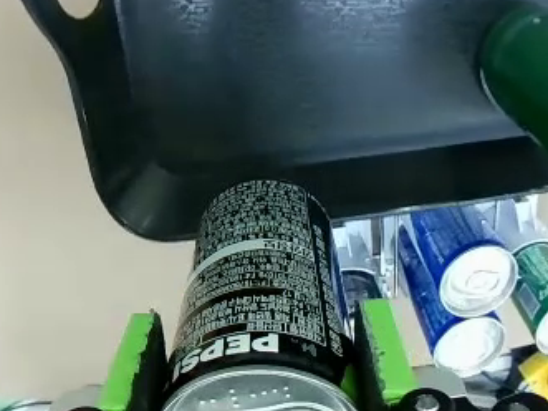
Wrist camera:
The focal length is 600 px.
**Question:** Straight-line distance, point (229,166) to point (350,115)?
A. 3.4 cm
B. 5.7 cm
C. 9.6 cm
D. 2.0 cm
**Answer:** B

**Question:** Straight-line distance, point (264,353) to point (209,10)?
A. 15.2 cm
B. 7.5 cm
**Answer:** A

**Question:** Straight-line distance, point (446,262) to point (90,256)?
A. 18.5 cm
B. 47.5 cm
C. 76.0 cm
D. 29.7 cm
**Answer:** D

